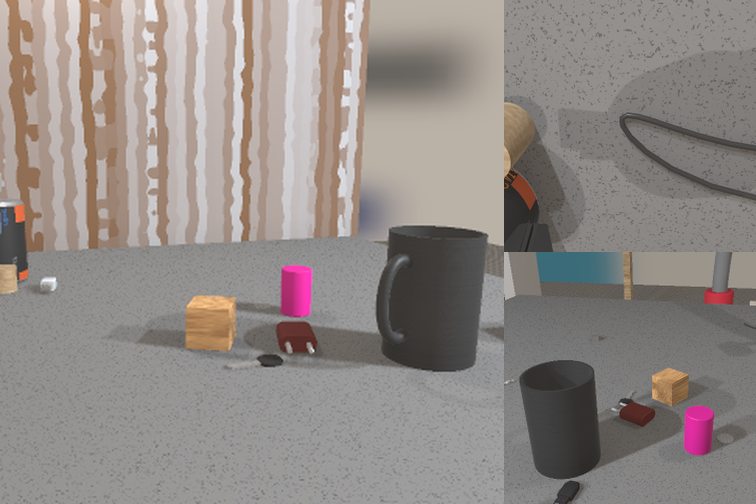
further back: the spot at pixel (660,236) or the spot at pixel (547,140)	the spot at pixel (660,236)
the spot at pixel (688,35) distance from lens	5.0 inches
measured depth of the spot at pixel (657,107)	5.7 inches
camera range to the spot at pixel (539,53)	5.3 inches
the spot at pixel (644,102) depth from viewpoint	5.6 inches
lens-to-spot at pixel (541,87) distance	5.6 inches
